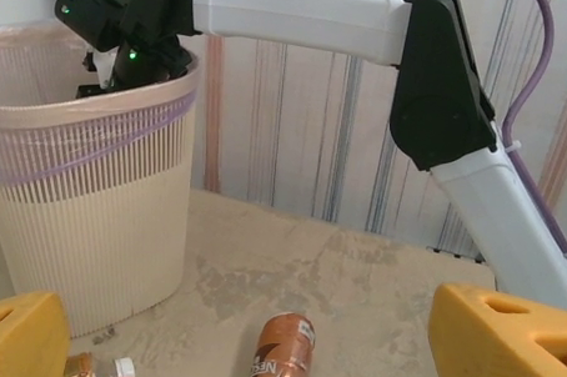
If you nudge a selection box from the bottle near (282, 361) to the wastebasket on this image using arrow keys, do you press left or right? Left.
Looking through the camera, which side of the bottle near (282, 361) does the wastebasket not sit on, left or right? Right.
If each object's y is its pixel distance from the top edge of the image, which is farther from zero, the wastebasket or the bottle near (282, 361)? The bottle.
